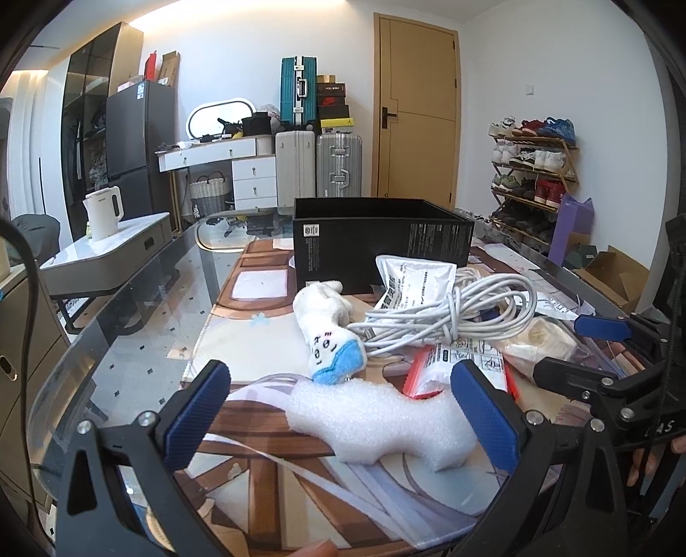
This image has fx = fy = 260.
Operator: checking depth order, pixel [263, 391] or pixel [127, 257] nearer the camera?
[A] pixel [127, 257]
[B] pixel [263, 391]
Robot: B
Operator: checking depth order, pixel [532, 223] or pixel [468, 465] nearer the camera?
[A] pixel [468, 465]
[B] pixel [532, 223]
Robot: A
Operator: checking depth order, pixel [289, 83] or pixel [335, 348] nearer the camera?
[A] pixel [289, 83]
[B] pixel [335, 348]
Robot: B
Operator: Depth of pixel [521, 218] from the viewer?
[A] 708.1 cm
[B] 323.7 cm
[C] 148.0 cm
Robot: C
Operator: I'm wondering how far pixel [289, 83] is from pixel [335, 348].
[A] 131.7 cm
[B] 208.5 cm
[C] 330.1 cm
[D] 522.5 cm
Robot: B
